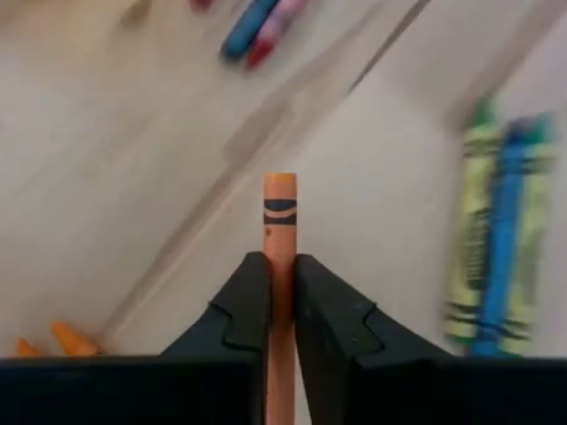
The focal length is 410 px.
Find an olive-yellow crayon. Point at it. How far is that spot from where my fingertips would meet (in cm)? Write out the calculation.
Where the fingertips would meet: at (282, 273), depth ≈ 11.0 cm
Olive-yellow crayon: at (484, 135), depth ≈ 15.2 cm
Forward = object depth - fingertip depth = 15.2 - 11.0 = 4.2 cm
Right of the fingertips ≈ 7.9 cm
Down from the fingertips ≈ -4.4 cm
Straight-line distance = sqrt(forward^2 + right^2 + down^2) = sqrt(4.2^2 + 7.9^2 + (-4.4)^2) = 10.0 cm
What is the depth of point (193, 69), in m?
0.157
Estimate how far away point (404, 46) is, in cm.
15.9
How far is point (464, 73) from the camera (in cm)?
15.9
